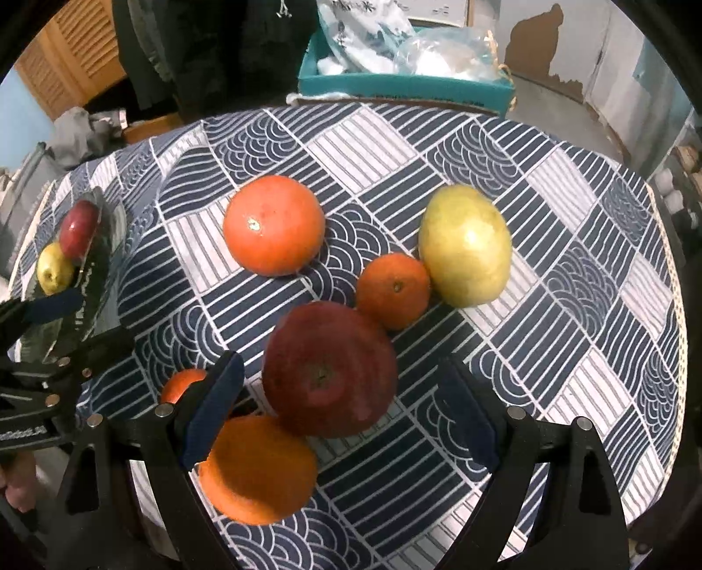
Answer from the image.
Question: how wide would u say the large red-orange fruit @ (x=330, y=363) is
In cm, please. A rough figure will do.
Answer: 6 cm

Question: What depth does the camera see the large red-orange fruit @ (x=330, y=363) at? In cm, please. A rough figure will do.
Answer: 11 cm

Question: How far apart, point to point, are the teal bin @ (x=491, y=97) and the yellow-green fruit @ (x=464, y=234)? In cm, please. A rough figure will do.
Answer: 36 cm

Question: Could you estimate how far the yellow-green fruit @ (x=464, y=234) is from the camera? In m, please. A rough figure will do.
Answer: 0.13 m

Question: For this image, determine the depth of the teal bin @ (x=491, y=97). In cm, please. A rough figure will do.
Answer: 30 cm

